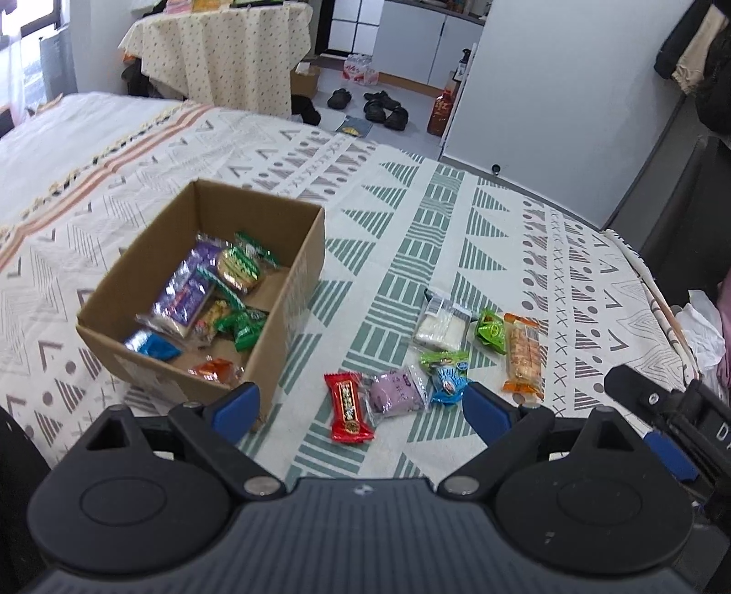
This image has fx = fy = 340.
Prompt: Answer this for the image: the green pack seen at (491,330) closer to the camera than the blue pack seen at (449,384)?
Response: No

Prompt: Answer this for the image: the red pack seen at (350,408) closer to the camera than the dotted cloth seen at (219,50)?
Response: Yes

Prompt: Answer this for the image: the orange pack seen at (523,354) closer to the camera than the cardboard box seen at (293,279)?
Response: No

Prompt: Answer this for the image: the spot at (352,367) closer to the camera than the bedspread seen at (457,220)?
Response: Yes

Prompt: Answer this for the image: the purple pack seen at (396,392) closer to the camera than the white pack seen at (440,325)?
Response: Yes

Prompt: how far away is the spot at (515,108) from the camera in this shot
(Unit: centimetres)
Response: 119.3 centimetres

